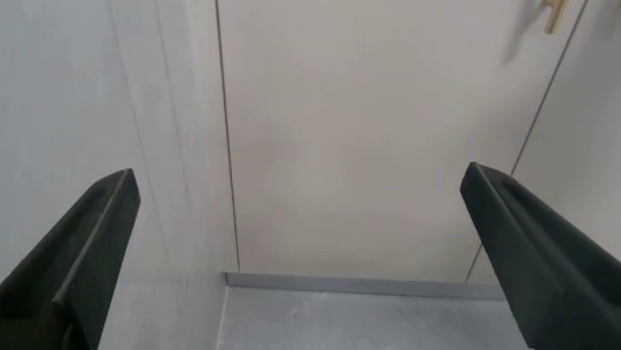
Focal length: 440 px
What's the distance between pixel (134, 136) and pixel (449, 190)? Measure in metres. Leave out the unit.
0.512
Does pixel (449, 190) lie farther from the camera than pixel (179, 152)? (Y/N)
Y
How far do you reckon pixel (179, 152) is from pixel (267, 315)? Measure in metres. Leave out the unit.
0.447
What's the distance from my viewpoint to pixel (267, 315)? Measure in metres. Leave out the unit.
0.852
